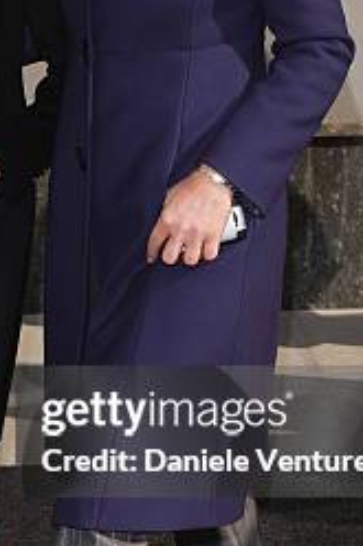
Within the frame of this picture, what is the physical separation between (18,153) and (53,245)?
0.22 metres

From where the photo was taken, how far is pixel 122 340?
330 cm

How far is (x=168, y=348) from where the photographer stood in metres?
3.26

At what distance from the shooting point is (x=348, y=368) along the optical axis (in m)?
6.93

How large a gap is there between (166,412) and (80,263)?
0.33 meters

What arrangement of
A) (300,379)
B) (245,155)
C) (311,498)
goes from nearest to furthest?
1. (245,155)
2. (311,498)
3. (300,379)

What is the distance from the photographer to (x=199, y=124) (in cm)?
325

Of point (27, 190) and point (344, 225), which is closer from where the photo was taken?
point (27, 190)

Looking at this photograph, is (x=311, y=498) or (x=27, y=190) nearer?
(x=27, y=190)

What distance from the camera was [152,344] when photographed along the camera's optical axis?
3258 mm

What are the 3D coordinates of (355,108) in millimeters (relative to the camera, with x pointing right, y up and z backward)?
(717, 676, -7880)

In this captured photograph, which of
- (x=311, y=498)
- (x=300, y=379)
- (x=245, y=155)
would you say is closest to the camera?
(x=245, y=155)

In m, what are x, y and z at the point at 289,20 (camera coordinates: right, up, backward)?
(0.18, 0.42, -3.14)

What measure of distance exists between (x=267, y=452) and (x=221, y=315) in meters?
2.81

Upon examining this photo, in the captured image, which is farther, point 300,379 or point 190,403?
point 300,379

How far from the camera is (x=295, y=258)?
777cm

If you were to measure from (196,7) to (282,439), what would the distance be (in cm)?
305

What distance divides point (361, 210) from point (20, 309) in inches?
165

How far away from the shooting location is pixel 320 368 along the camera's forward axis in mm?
6923

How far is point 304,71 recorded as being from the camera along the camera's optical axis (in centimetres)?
314

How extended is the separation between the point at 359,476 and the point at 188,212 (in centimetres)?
284

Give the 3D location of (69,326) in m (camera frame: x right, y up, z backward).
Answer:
(-0.20, -0.10, -3.43)

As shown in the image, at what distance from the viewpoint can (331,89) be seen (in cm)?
318
